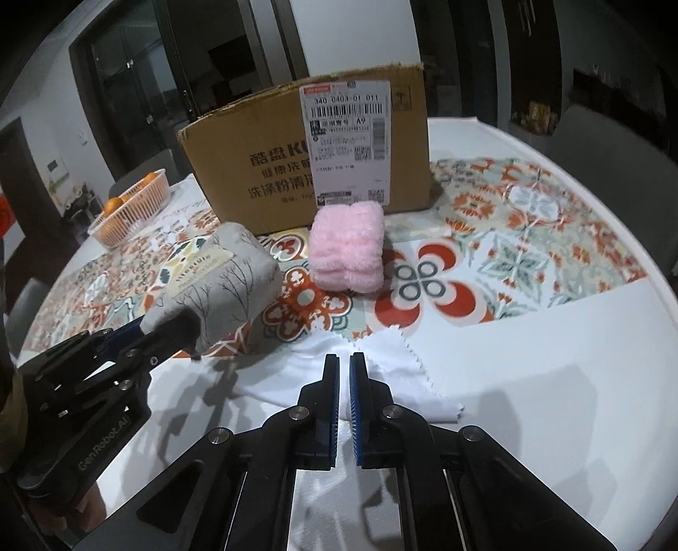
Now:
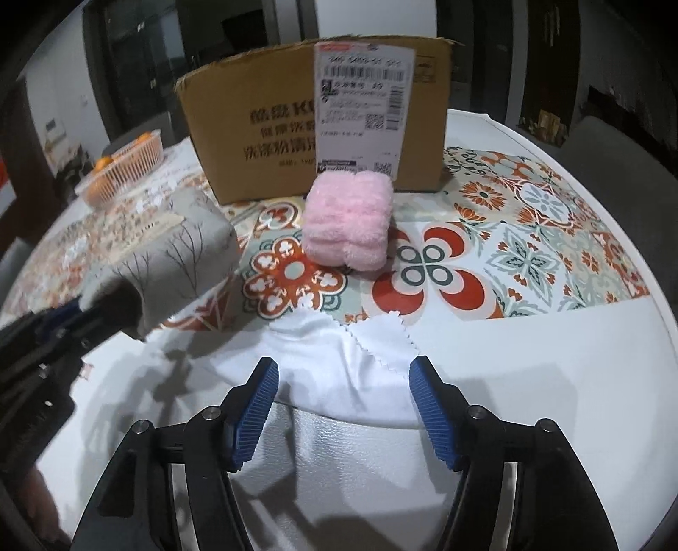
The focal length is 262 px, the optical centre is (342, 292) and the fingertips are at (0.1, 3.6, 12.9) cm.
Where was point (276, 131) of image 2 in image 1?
[276, 171]
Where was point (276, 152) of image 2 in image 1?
[278, 190]
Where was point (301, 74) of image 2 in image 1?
[291, 117]
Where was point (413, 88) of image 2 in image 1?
[393, 118]
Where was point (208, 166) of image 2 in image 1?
[216, 205]
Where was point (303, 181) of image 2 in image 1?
[305, 213]
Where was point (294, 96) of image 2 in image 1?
[288, 138]
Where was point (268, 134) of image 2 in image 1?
[269, 175]
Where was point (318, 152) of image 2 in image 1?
[316, 186]
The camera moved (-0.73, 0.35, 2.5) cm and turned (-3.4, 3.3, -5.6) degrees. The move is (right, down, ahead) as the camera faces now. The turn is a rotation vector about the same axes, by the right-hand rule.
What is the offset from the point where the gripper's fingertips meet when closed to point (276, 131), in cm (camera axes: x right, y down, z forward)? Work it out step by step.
Match in image 1: (276, 171)
Lens distortion: too large to triangulate
Depth: about 18.5 cm
Right of the camera: about -5.6 cm
Down from the camera: about -13.5 cm
Offset = (right, down, depth) - fingertips = (-5.6, -13.5, 18.5) - (0.1, 3.6, 12.9) = (-5.7, -17.1, 5.6) cm
Is that point where the fingertips would close? no
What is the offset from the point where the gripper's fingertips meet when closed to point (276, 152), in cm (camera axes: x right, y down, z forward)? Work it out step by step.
Match in image 1: (278, 190)
Lens distortion: too large to triangulate
Depth: about 20.2 cm
Right of the camera: about -5.9 cm
Down from the camera: about -12.3 cm
Offset = (right, down, depth) - fingertips = (-5.9, -12.3, 20.2) - (0.1, 3.6, 12.9) = (-6.0, -15.9, 7.3) cm
Is that point where the fingertips would close? no
